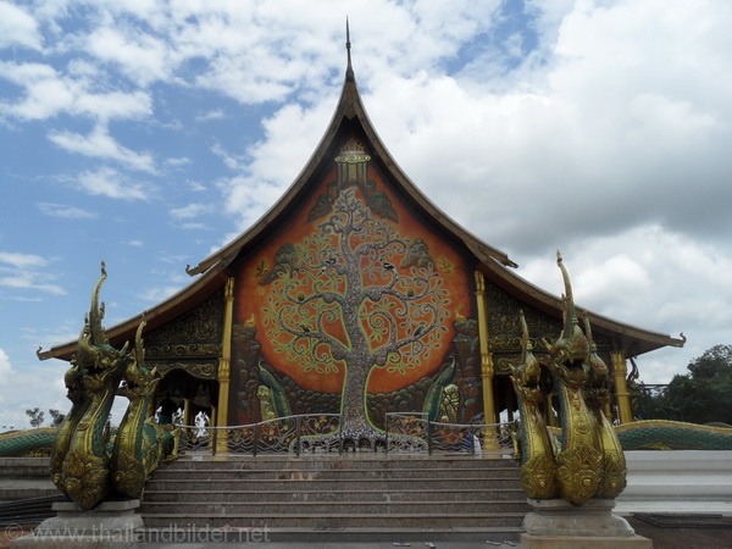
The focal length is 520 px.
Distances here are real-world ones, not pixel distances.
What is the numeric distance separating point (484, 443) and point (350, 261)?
13.5ft

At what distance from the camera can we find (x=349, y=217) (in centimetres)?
1054

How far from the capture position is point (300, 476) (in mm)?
6184

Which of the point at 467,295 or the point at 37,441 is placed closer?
the point at 37,441

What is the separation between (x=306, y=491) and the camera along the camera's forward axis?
589 centimetres

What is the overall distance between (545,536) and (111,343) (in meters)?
7.94

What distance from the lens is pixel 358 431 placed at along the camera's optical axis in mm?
9195

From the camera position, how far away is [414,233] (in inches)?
412

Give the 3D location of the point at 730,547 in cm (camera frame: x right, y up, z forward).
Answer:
(318, -238, 458)

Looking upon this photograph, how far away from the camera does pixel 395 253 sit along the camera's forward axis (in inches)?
407

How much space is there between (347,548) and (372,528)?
0.54m

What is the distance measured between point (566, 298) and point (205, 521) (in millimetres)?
4276

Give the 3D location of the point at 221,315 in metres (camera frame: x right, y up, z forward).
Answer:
(-2.76, -0.78, 10.02)

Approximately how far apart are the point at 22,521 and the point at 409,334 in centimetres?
632

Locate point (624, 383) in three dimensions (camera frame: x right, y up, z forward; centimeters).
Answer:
(455, -192, 924)

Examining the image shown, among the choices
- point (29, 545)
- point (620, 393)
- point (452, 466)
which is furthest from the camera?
point (620, 393)

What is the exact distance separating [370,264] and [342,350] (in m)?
1.78

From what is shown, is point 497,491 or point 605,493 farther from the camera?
point 497,491

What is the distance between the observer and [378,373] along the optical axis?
9.59 m

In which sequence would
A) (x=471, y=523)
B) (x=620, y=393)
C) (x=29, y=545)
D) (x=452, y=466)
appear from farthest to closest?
(x=620, y=393) → (x=452, y=466) → (x=471, y=523) → (x=29, y=545)

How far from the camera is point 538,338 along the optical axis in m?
9.59

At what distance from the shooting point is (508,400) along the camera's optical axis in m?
12.5

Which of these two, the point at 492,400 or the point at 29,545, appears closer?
the point at 29,545
